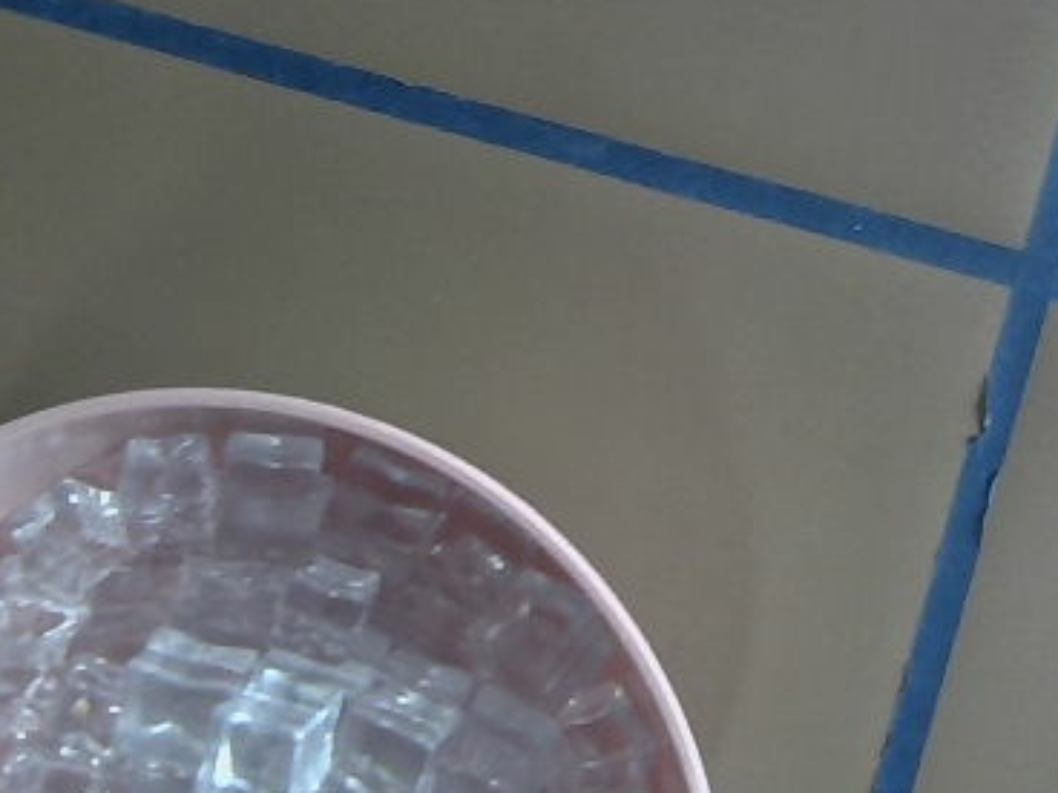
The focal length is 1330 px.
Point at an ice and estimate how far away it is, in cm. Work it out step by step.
Position in the image: (185, 673)
Edges: (140, 765), (201, 642)
Apparent size = √((201 − 140)² + (765 − 642)²) = 137 px
Physical size ≈ 3.2 cm
Distance from the camera = focal length × physical size ÷ apparent size = 1330 × 3.2 ÷ 137 = 31.1 cm
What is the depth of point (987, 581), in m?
0.34
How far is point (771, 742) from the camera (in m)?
0.35
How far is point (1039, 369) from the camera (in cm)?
34.2
